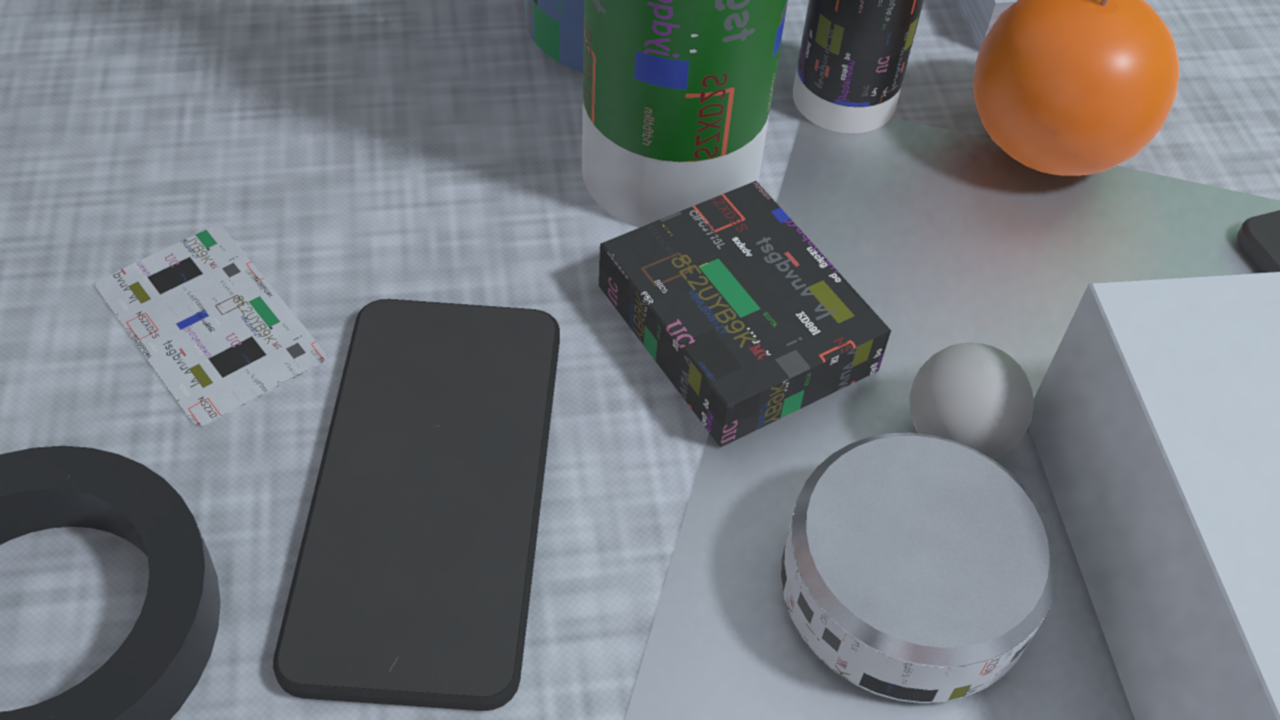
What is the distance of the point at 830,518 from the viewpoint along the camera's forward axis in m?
0.419

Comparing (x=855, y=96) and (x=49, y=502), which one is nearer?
(x=49, y=502)

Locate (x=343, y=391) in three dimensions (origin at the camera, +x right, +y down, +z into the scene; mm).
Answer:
(-107, 11, 474)

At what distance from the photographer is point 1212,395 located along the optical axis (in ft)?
1.324

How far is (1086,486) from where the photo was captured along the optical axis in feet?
1.450

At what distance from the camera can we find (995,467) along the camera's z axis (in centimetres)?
43.4

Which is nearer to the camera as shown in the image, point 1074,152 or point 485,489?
point 485,489

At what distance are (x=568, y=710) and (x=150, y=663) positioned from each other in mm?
126

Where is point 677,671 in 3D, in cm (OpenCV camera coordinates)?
(1.2, 10.0, 42.2)

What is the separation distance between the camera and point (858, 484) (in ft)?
1.401

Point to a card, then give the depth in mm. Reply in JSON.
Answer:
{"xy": [210, 324], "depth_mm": 499}

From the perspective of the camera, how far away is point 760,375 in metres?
0.464

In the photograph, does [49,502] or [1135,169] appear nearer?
[49,502]

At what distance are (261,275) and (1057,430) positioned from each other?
30.5cm

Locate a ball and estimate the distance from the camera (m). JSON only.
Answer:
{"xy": [973, 398], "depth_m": 0.446}

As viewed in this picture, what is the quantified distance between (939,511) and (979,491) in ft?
0.054

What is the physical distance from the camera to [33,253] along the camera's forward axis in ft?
1.700

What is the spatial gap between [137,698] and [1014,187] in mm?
398

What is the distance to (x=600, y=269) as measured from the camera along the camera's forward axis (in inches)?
20.11
